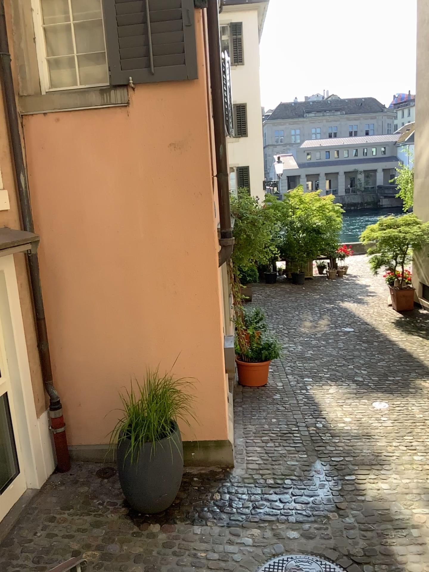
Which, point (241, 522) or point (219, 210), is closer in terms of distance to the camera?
point (241, 522)

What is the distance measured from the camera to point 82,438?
184 inches

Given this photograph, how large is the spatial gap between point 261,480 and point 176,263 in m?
2.12

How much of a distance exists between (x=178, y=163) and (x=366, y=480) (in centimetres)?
326

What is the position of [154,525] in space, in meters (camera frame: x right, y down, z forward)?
(-0.48, 1.90, 3.75)

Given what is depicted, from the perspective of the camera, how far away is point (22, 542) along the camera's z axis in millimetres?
3568

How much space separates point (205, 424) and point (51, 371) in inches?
62.1

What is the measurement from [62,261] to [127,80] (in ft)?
5.53

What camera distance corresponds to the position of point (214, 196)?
4148 millimetres

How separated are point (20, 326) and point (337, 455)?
3.20 m

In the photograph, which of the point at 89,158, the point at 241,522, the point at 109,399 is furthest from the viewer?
the point at 109,399

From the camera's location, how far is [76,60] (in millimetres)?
4266

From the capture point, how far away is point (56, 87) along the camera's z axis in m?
4.32

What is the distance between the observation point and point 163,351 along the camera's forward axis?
4449 millimetres

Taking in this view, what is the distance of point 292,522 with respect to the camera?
3748 mm

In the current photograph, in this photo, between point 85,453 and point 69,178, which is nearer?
point 69,178

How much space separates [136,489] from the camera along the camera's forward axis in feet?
12.4

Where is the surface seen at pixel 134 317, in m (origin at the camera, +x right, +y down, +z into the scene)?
(-0.76, 0.31, 4.41)

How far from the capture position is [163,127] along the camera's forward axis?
4.04m

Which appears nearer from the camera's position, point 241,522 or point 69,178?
point 241,522

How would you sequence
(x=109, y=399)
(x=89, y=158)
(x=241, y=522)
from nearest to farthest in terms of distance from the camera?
1. (x=241, y=522)
2. (x=89, y=158)
3. (x=109, y=399)

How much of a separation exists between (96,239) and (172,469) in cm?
209

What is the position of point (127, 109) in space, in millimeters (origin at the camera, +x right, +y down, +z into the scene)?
(-754, -1497, 4059)
